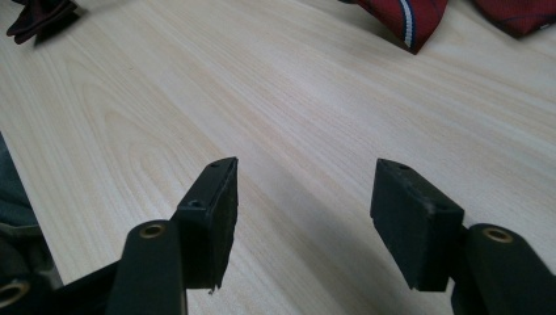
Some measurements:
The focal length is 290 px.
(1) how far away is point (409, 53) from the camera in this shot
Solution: 0.157 m
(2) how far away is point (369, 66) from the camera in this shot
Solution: 0.160 m
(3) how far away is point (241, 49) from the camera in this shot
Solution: 0.189 m
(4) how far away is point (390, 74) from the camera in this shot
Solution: 0.154 m
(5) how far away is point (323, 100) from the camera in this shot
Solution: 0.158 m
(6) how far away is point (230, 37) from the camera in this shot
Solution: 0.197 m
